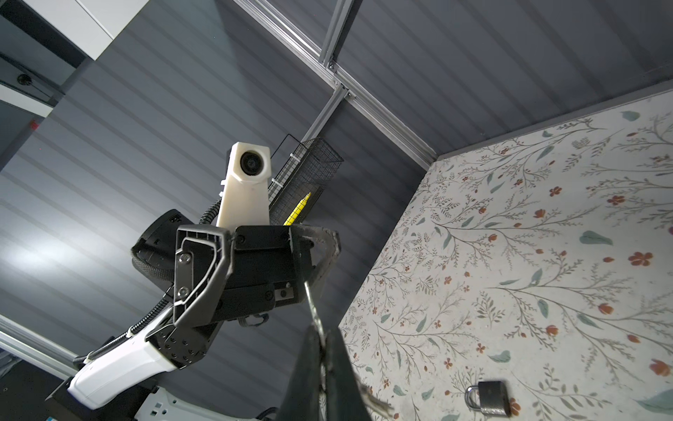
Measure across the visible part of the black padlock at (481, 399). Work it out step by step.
Real span: about 5.4 cm
Endpoints: (464, 399), (509, 399)
Span in pixels = 509 - 464 = 45 px
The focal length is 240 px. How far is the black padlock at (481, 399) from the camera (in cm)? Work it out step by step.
Distance from the camera = focal length * real span / span in pixels = 240 * 5.4 / 45 = 28.8 cm
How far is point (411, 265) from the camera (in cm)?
56.3
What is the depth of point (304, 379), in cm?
6.6
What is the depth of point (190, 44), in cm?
68.1
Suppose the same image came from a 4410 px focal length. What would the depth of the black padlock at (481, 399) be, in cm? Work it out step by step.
Distance from the camera = focal length * real span / span in pixels = 4410 * 5.4 / 45 = 529.2 cm
